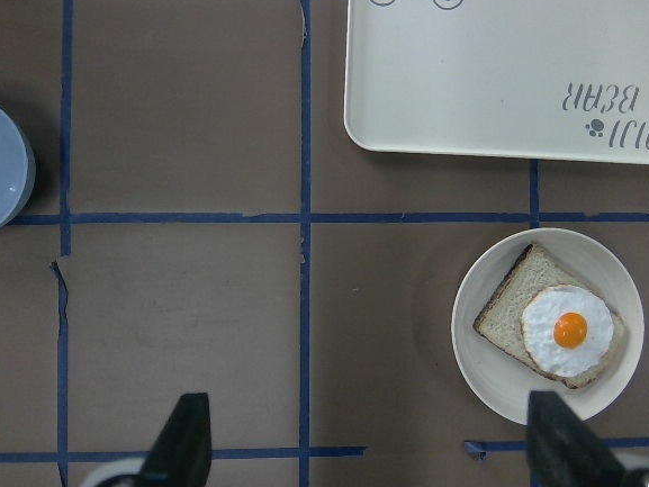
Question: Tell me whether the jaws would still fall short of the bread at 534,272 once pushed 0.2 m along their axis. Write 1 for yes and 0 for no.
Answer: 1

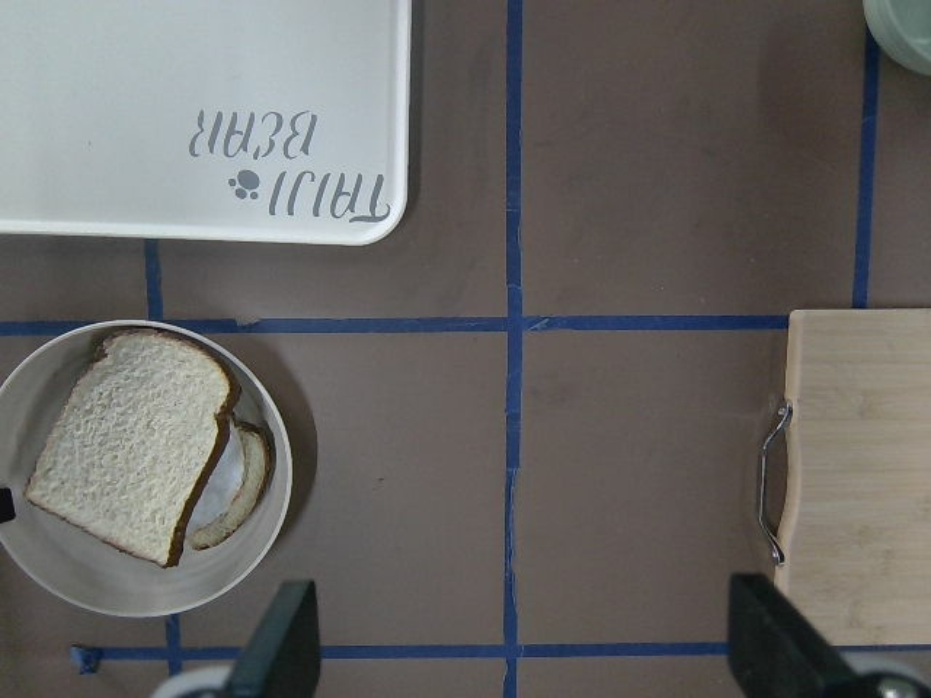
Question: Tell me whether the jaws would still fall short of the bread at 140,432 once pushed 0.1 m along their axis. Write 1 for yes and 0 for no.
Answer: 1

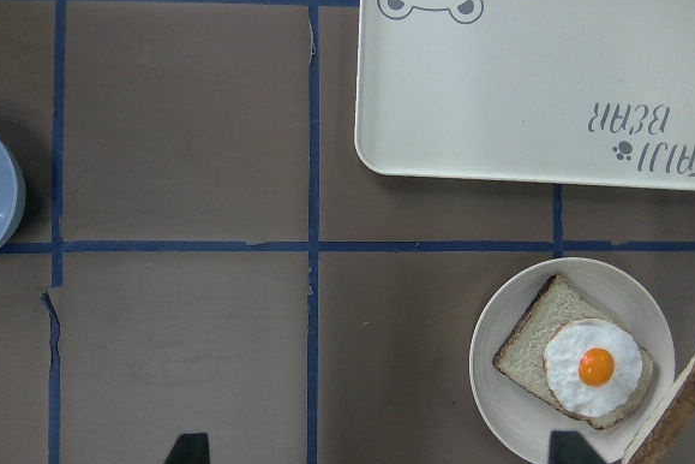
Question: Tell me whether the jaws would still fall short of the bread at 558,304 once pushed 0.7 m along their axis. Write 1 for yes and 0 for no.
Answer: 0

